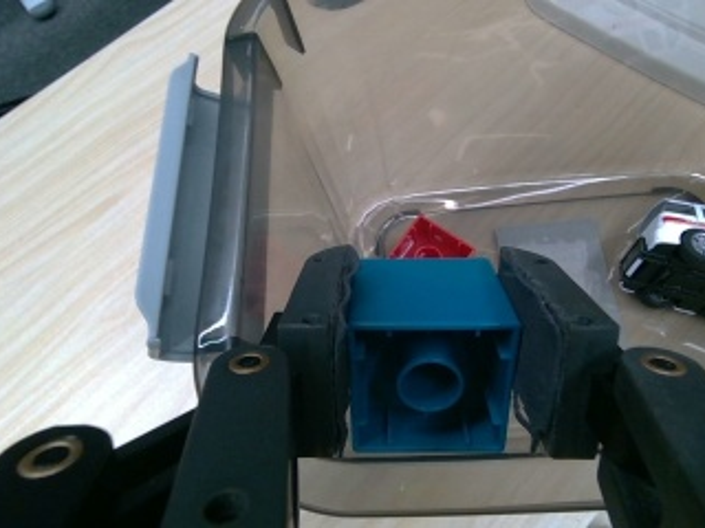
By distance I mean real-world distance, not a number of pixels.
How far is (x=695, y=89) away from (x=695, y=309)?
0.450 feet

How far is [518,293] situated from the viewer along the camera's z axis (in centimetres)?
9.2

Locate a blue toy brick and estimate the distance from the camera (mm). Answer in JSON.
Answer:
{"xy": [426, 368], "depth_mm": 100}

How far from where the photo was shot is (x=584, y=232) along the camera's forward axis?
0.777 feet

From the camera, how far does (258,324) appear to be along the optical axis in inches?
4.38

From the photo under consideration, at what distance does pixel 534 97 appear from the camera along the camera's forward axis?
0.277 meters

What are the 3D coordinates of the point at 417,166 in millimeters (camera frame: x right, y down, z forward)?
(37, -56, 269)

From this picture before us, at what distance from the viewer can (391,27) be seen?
0.316 metres

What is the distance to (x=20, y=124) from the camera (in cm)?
32.7

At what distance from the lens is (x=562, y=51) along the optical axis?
0.943ft

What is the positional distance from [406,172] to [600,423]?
210mm

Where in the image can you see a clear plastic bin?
[239,199]

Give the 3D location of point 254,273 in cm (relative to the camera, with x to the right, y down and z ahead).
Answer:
(-2.5, 0.2, 12.3)

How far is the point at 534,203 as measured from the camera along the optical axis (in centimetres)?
24.8

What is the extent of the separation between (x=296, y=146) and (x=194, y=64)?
43mm

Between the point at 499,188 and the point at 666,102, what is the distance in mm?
115

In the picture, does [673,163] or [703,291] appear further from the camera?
[673,163]

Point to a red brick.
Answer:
[426,238]

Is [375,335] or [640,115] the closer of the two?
[375,335]

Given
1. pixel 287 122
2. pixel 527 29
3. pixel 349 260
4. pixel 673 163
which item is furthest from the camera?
pixel 527 29
